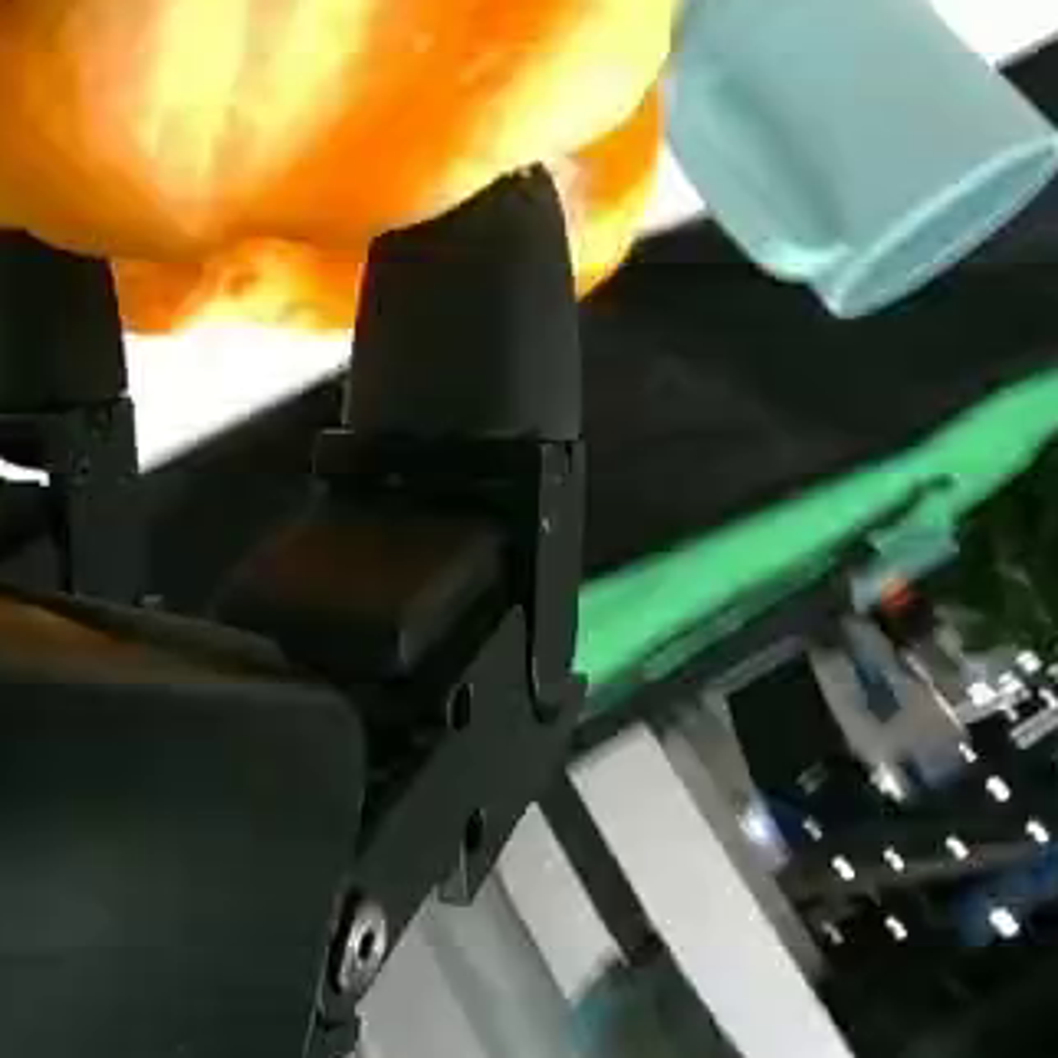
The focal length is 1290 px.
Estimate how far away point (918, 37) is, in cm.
35.5
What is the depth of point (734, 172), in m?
0.365
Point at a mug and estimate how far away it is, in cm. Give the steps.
Pixel: (859, 126)
Edges: (723, 229), (940, 17)
Apparent span = √((940 - 723)² + (229 - 17)²) = 303 px
True span ≈ 8.4 cm
Distance = focal length × true span / apparent span = 1290 × 8.4 / 303 = 35.8 cm
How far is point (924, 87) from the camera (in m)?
0.348
